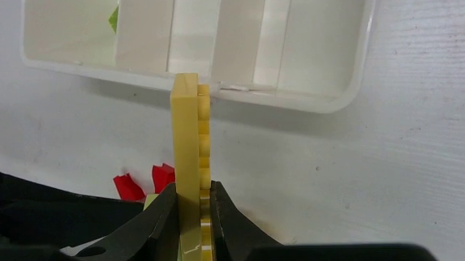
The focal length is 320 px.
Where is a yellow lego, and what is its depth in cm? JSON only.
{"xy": [190, 96], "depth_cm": 11.2}
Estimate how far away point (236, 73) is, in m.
0.228
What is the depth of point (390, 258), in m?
0.033
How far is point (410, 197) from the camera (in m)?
0.207
